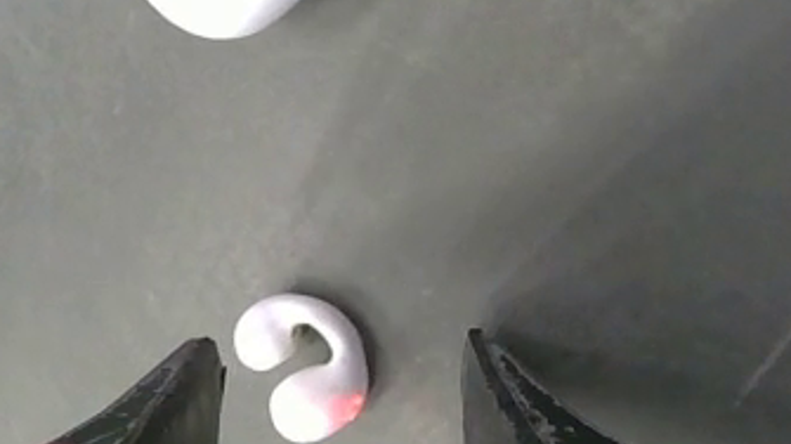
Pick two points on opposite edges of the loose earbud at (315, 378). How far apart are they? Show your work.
Actual size: about 2.7 cm
Endpoints: (273, 296), (342, 429)
Size in the image = sqrt((342 - 273)^2 + (429 - 296)^2) = 150 px
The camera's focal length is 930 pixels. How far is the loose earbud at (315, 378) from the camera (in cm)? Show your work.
Depth = focal length * actual size / size in the image = 930 * 2.7 / 150 = 16.7 cm
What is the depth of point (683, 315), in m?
0.126
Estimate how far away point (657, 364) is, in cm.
13.1
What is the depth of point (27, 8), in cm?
20.2
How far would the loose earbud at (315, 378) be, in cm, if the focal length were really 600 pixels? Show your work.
Depth = focal length * actual size / size in the image = 600 * 2.7 / 150 = 10.8 cm
